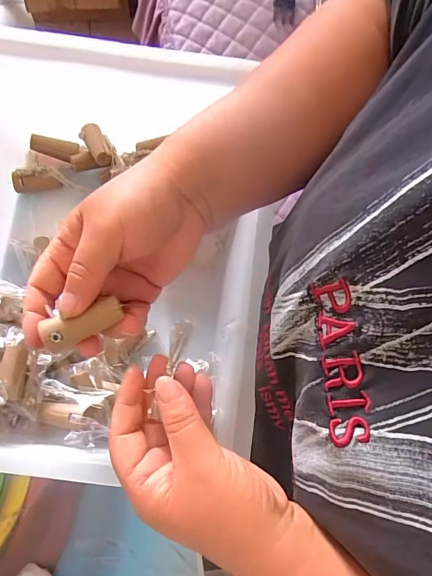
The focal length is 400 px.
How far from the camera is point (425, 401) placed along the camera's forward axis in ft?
0.605

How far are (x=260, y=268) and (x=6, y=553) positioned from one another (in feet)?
1.154

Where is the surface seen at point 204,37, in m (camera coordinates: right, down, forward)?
(-0.022, -0.352, 0.648)

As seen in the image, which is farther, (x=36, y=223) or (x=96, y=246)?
(x=36, y=223)

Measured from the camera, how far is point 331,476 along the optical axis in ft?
0.668

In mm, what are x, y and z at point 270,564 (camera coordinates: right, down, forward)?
(28, 142, 185)

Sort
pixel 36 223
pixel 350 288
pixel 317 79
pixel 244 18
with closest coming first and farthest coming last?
pixel 350 288 < pixel 317 79 < pixel 36 223 < pixel 244 18

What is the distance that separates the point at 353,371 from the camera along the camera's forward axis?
0.671 feet

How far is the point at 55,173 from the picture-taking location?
0.432 m

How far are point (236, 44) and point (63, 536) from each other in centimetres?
66.5

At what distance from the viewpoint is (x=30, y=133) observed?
44.0cm

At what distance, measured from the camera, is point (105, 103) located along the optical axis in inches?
16.76

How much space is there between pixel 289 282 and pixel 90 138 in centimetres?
30.4

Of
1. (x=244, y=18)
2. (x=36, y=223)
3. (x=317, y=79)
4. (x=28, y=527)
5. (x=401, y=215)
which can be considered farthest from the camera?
(x=244, y=18)

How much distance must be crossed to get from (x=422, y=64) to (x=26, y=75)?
1.130 feet

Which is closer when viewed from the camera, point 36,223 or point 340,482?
point 340,482

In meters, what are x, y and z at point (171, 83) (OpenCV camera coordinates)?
(-0.044, -0.183, 0.405)

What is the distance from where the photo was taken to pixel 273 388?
269 mm

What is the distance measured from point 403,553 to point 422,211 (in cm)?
15.1

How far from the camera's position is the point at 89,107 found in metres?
0.428

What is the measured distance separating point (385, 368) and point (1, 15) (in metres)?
1.426

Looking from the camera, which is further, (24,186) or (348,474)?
(24,186)

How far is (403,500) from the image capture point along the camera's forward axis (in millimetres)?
175
